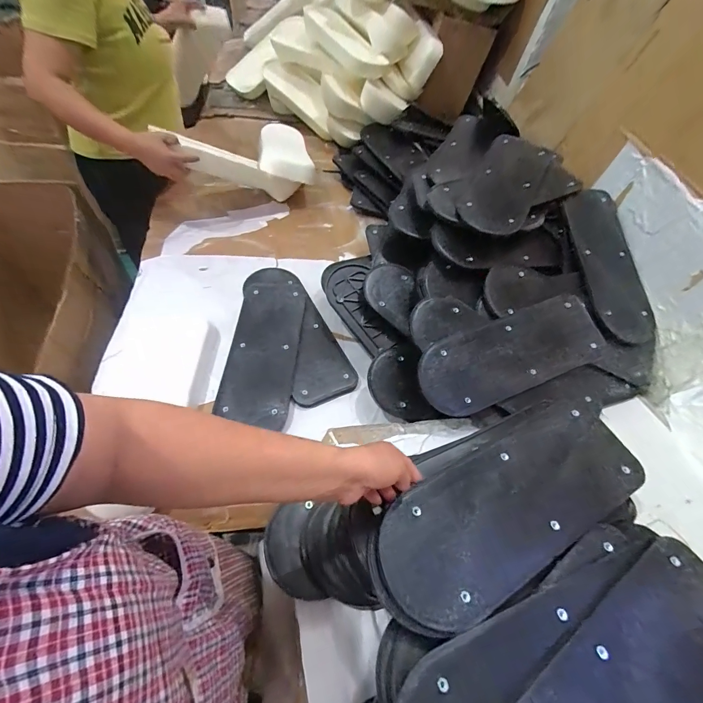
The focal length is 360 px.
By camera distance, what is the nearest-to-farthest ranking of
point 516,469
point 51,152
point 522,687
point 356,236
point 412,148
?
1. point 522,687
2. point 516,469
3. point 356,236
4. point 412,148
5. point 51,152

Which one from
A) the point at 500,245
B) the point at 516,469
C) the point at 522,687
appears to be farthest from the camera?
the point at 500,245

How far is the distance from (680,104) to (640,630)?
1.128 meters

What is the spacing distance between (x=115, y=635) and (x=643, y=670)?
0.494 metres

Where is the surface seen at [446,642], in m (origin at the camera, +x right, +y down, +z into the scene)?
(0.099, 0.304, 0.376)

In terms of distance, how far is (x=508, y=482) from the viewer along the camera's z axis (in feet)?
1.618

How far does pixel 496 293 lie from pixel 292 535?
0.605m

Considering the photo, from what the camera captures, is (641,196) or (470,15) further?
(470,15)

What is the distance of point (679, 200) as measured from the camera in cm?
79.2

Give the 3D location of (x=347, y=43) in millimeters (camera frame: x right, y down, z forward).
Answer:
(-16, -1269, 1478)

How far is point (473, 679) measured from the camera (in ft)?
1.170

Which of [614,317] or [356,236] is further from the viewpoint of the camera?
[356,236]

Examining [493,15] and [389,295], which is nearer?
[389,295]

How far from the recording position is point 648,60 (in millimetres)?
863

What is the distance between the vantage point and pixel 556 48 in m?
1.187

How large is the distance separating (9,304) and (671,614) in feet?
5.932

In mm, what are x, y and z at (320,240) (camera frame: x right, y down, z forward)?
(-96, -342, 1107)

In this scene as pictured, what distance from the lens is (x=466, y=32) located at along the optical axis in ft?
3.878

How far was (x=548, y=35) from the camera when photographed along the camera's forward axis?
125.5 centimetres

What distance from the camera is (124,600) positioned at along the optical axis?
210 millimetres

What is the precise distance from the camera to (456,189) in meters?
0.857

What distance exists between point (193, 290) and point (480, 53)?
1.384m

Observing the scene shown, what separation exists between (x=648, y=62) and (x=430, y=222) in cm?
66.8
